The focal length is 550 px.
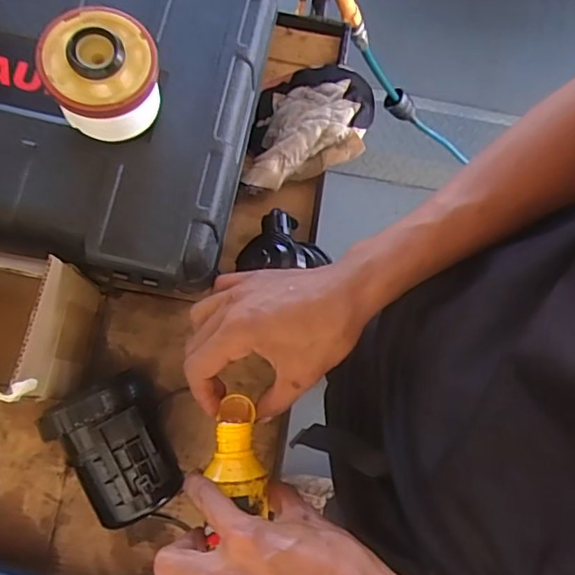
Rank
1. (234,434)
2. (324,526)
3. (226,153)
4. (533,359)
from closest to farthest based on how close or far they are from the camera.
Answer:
(533,359) < (324,526) < (234,434) < (226,153)

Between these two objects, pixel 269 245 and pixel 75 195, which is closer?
pixel 75 195

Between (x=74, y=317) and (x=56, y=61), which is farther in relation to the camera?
(x=74, y=317)

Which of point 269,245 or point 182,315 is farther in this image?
point 182,315

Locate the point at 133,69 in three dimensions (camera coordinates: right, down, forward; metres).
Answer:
(-0.111, -0.158, 0.399)

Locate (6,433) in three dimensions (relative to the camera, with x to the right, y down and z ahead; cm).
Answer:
(-27.0, 14.1, 53.3)

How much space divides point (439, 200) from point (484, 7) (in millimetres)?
1560

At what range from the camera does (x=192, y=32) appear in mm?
476

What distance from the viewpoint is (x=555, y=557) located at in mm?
258

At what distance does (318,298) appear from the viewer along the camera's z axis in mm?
391

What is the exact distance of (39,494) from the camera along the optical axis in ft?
1.724

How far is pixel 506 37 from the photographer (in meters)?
1.695

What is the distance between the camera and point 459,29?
1713 mm

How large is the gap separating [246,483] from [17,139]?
323 millimetres

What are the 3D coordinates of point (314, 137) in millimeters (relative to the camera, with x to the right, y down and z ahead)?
(27, -149, 545)

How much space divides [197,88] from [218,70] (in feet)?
0.081

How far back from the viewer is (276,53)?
61.9 cm

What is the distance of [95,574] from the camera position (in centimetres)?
51.0

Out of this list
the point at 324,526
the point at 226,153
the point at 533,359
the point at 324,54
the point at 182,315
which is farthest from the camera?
the point at 324,54

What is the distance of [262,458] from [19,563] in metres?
0.239

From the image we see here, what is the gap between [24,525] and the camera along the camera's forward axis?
517 mm

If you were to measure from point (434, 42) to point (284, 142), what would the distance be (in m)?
1.445

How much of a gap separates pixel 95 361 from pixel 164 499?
0.155 meters
